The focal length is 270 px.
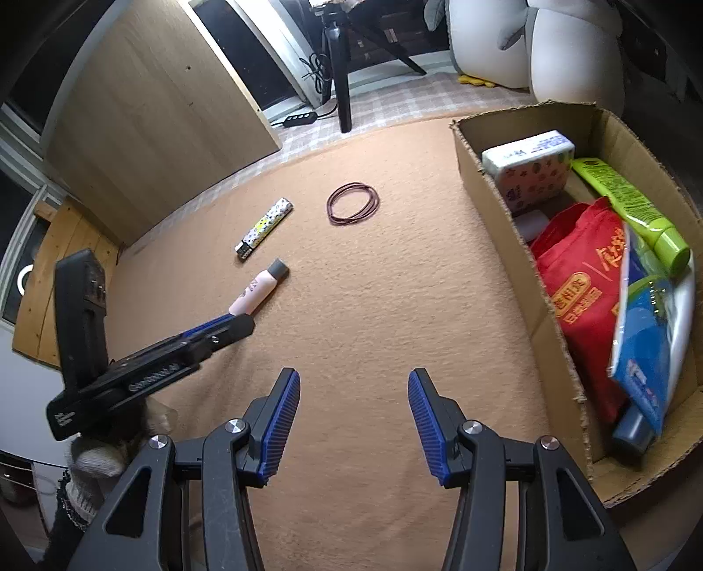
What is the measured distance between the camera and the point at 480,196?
6.52 inches

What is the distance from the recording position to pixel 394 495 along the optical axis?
0.494 feet

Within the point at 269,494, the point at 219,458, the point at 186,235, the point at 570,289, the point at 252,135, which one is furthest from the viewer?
the point at 186,235

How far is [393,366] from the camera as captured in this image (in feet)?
0.606

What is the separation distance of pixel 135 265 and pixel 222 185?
0.306m

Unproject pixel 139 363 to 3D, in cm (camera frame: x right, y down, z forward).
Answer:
(-11.8, 3.2, 11.3)

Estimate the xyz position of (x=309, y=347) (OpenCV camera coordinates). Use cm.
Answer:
(-3.5, 3.4, 21.6)

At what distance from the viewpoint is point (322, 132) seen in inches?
13.19

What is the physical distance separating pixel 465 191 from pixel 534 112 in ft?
0.333

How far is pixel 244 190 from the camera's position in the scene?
1.145ft

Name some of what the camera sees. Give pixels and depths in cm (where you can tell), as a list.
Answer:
- cardboard box (492, 211): 14.9 cm
- blue packet (650, 343)
- red bag (585, 286): 10.9 cm
- green tube (633, 209)
- tissue pack (530, 165): 13.0 cm
- tripod (341, 75): 25.7 cm

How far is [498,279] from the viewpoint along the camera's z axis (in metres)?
0.175

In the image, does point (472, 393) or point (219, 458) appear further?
point (472, 393)

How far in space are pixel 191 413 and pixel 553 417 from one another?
33.0 cm

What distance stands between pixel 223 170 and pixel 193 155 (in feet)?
0.220

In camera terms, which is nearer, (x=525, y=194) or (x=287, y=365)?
(x=525, y=194)

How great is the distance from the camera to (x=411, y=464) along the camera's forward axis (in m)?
0.156

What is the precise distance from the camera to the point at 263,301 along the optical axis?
254 mm
